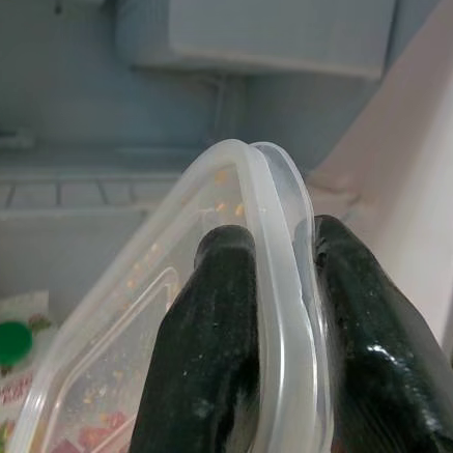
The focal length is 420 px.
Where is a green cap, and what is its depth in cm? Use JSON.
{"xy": [9, 343], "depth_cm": 28.7}
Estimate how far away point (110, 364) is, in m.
0.170
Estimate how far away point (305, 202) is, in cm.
10.0
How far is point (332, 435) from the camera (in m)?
0.067
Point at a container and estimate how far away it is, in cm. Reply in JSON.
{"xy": [83, 400], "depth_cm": 18.3}
